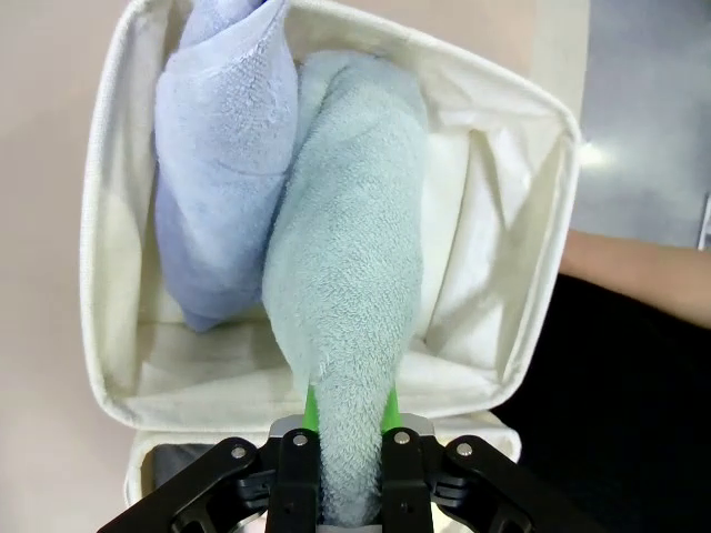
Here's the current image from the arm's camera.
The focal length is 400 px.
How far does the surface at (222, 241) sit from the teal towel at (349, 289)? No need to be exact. Measured in 3D, the distance from the teal towel at (349, 289) to the surface at (222, 241) is 10 cm.
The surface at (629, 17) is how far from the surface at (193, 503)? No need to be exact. From the surface at (193, 503) to the surface at (629, 17) it is 241 cm.
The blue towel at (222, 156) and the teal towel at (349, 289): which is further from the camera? Between the blue towel at (222, 156) and the teal towel at (349, 289), the one lying at greater depth is the blue towel.
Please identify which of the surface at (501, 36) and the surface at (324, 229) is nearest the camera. From the camera's viewpoint, the closer of the surface at (501, 36) and the surface at (324, 229) is the surface at (324, 229).
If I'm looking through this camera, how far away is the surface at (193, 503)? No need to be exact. The estimated depth of the surface at (193, 503) from the camera is 8 cm.
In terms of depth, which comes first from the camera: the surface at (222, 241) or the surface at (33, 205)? Between the surface at (222, 241) and the surface at (33, 205), the one more in the foreground is the surface at (222, 241).
